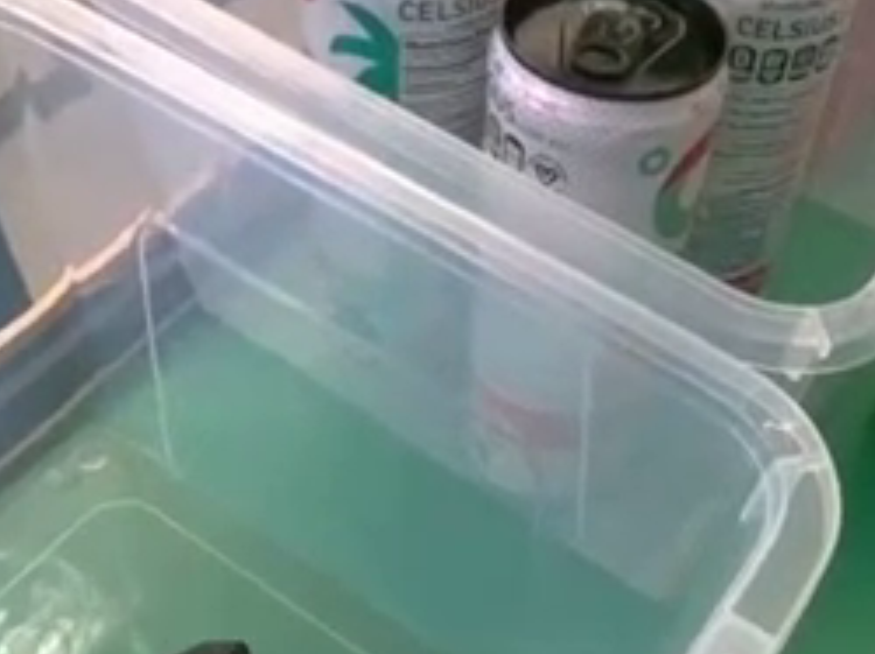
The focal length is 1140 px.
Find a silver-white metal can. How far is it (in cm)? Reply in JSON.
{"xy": [614, 40], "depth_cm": 26.7}
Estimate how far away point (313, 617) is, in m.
0.351
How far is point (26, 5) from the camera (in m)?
0.268
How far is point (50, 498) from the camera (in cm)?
36.5
